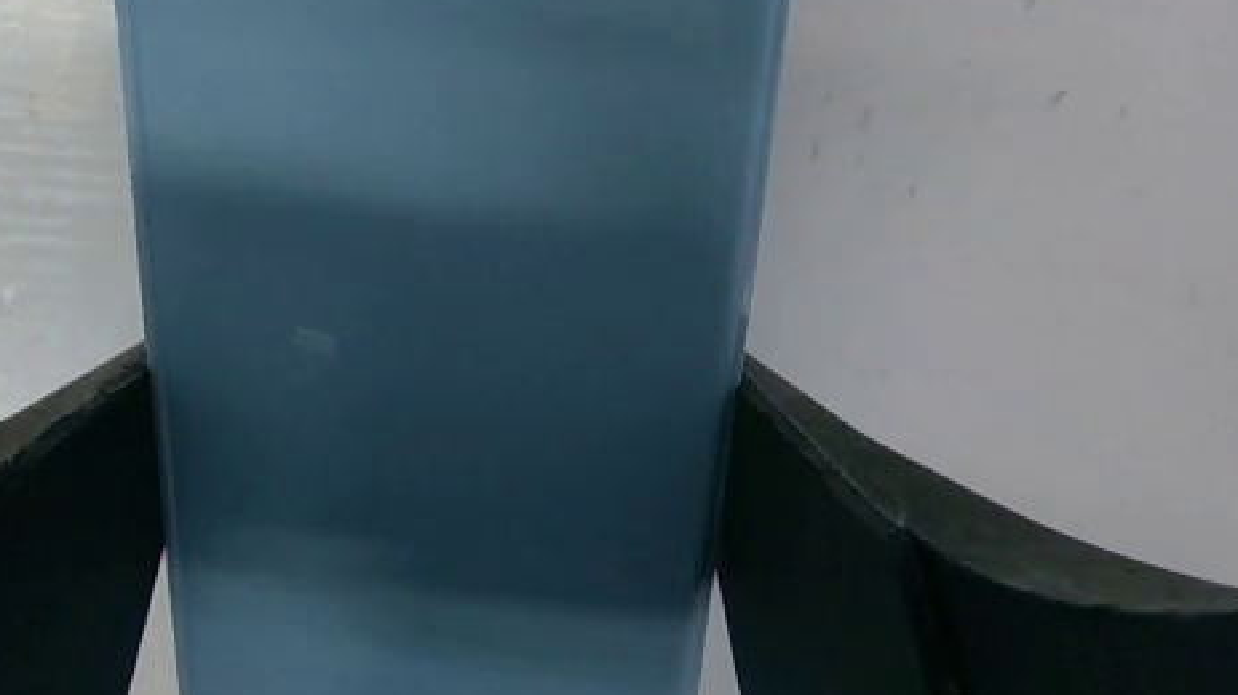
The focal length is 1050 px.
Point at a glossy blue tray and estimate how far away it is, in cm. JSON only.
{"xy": [453, 78], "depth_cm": 11.5}
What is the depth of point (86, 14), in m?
0.206
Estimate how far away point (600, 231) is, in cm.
12.1
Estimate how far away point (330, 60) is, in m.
0.115
